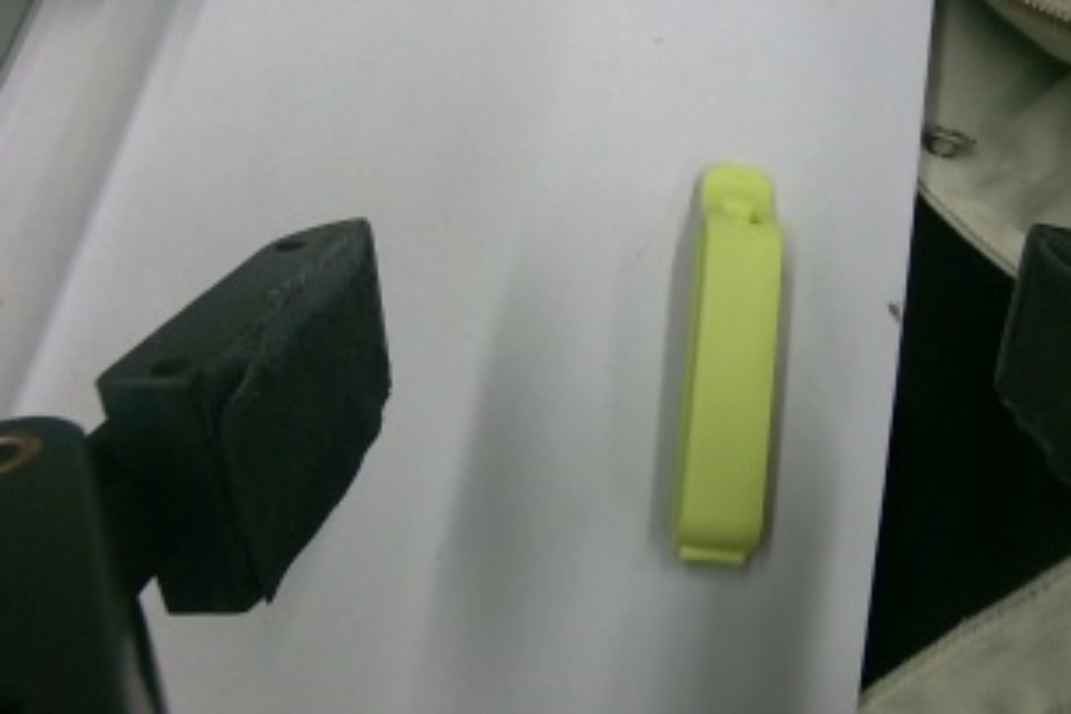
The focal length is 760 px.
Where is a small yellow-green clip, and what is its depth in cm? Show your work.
Location: (729, 376)
Edge pixels: (716, 561), (744, 166)
Span in pixels = sqrt((744 - 716)^2 + (561 - 166)^2) = 396 px
Actual span: about 6.8 cm
Distance = focal length * actual span / span in pixels = 760 * 6.8 / 396 = 13.1 cm
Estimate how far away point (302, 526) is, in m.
0.076
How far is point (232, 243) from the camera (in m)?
0.127
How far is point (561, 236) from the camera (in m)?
0.135
